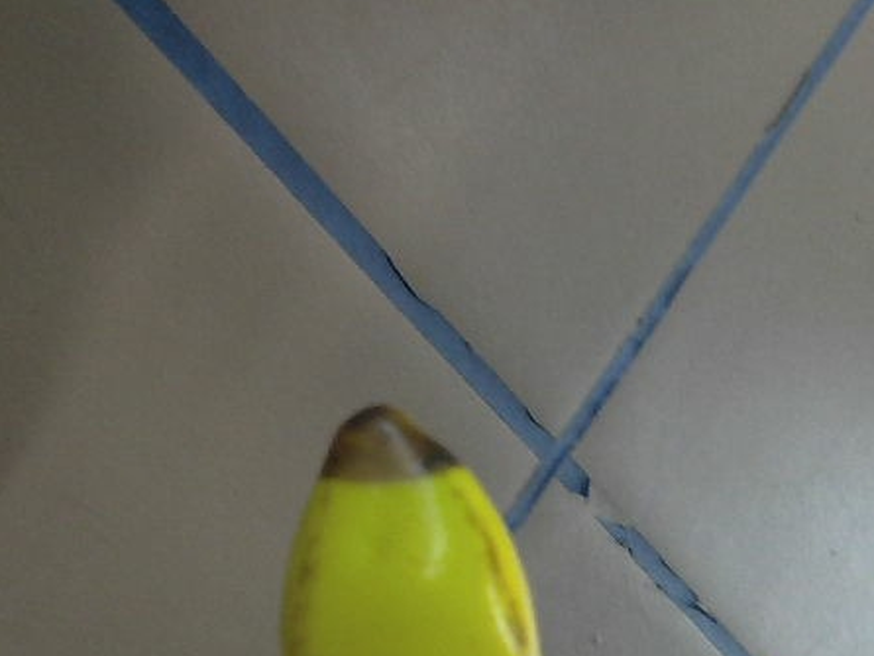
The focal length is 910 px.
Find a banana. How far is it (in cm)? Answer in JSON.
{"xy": [411, 653], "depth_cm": 13.1}
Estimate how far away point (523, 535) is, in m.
0.35
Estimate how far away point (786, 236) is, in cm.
39.6
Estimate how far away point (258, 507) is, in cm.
29.2
